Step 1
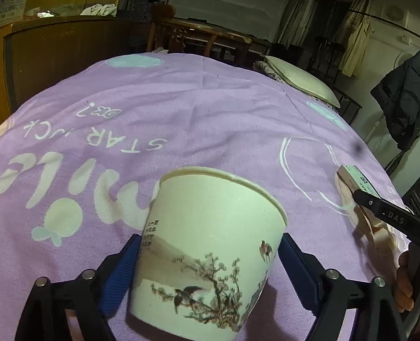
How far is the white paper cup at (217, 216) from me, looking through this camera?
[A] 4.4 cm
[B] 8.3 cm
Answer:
B
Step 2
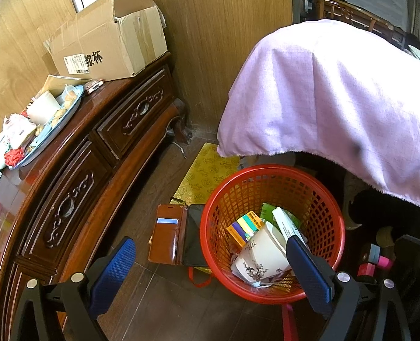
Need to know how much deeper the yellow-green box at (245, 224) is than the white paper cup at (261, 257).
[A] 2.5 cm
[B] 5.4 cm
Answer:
B
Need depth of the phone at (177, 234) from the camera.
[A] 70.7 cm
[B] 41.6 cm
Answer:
B
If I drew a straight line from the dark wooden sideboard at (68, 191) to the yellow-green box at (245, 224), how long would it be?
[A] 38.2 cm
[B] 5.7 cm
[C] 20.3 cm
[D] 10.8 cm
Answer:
A
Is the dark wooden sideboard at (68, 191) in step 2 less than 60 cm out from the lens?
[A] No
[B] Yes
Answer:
B
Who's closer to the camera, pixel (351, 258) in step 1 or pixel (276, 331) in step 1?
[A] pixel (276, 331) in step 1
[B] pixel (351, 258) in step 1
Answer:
A
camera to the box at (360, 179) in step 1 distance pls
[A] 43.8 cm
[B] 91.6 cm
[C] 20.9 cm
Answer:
C
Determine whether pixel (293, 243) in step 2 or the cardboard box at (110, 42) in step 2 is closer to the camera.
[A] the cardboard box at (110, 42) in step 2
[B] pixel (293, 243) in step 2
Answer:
B
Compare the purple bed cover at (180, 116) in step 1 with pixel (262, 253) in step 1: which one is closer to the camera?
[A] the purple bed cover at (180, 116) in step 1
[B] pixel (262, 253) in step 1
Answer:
B
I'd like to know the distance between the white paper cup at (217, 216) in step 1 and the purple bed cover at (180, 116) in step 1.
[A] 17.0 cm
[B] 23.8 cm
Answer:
A
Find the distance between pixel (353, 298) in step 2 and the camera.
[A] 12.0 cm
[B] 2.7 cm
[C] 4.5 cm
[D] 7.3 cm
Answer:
C
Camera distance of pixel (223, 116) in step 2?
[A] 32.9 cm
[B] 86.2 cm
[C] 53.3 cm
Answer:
A
